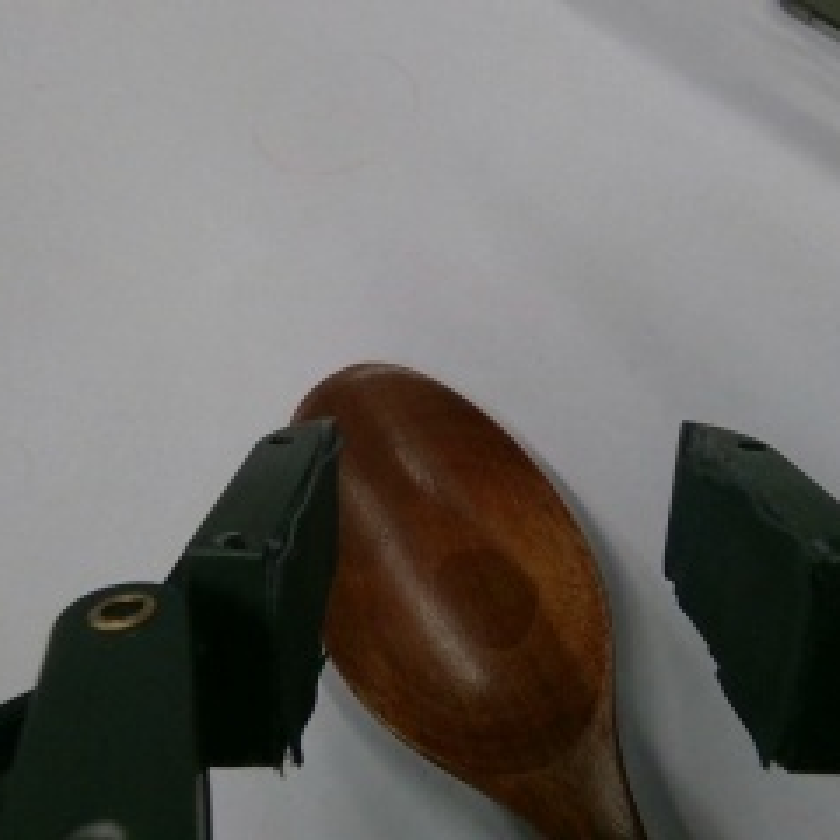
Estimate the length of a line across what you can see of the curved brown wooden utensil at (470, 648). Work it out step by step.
True size ≈ 5.6 cm
Endpoints: (427, 380), (494, 794)
Size in the image = √((494 − 427)² + (794 − 380)²) = 419 px
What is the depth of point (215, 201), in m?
0.168
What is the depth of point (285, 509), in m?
0.074
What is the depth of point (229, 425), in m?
0.141
